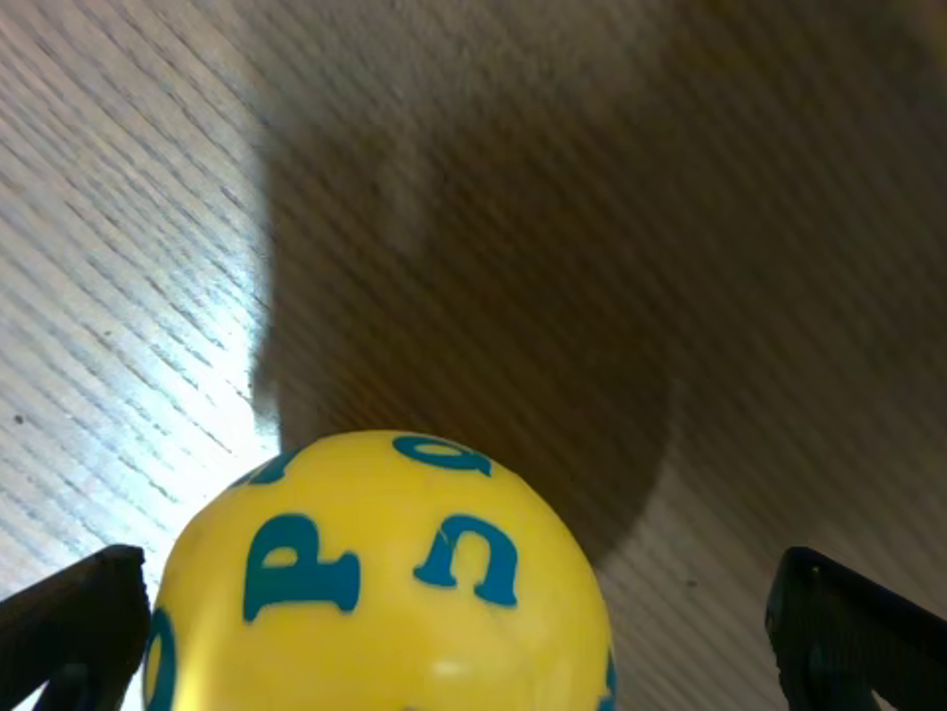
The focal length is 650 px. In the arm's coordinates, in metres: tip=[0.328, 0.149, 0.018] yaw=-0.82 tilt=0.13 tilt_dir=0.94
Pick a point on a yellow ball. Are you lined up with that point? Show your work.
Yellow ball: at (379, 585)
Going straight down, the gripper lands at: (450, 480)
Offset right in the image ≈ -0.006 m
Offset up in the image ≈ 0.015 m (measured in the arm's xy plane; from this camera angle, the point appears below the landing spot)
Image right, in the arm's axes = (cos(yaw), sin(yaw)) = (cos(-0.82), sin(-0.82)) = (0.682, -0.731)
Image up, in the arm's axes = (-sin(yaw), cos(yaw)) = (0.731, 0.682)
Move = offset right * image right + offset up * image up = -0.006 * (0.682, -0.731) + 0.015 * (0.731, 0.682) = (0.007, 0.015) m
New position = tip + move = (0.328, 0.149) + (0.007, 0.015) = (0.335, 0.164) m
Distance to move = sqrt(0.007^2 + 0.015^2) = 0.017 m
Lined up (within 0.02 m)? 0.017 < 0.02, so yes
